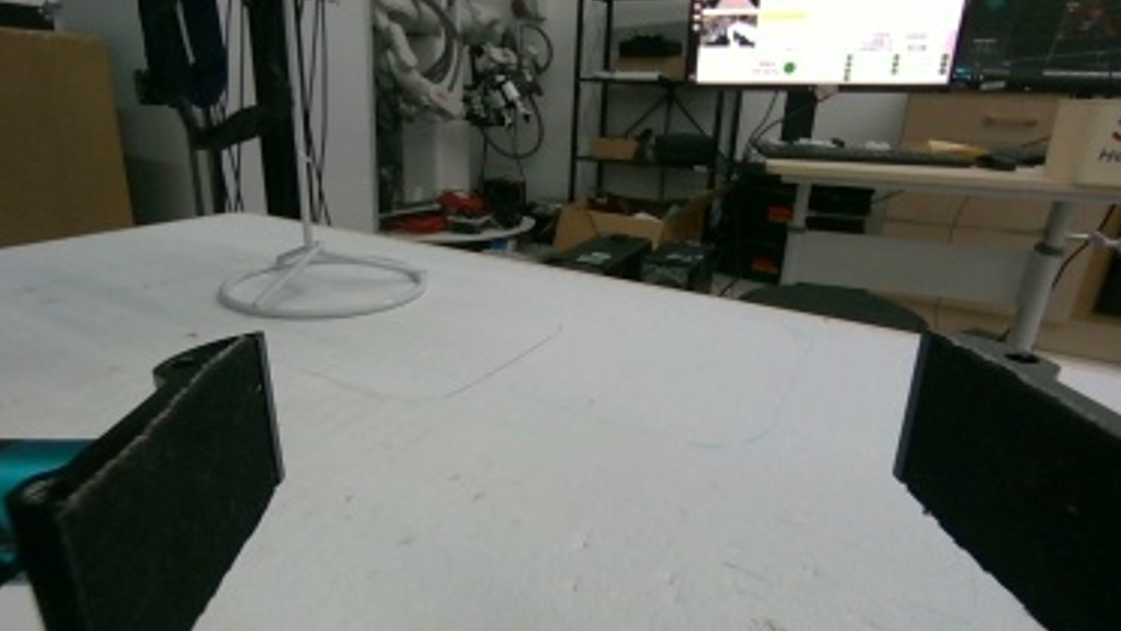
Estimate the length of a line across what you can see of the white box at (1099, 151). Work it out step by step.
Real size ≈ 14.5 cm
Endpoints: (1099, 100), (1099, 184)
Size in pixels = 184 - 100 = 84 px
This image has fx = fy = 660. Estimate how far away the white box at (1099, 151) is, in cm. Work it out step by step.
Distance from the camera = focal length · real size / size in pixels = 660 · 14.5 / 84 = 113.9 cm
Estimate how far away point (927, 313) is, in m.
2.124
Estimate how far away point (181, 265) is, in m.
0.499
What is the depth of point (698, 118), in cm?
312.3
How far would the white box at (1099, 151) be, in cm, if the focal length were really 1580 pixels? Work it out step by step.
Distance from the camera = focal length · real size / size in pixels = 1580 · 14.5 / 84 = 272.7 cm
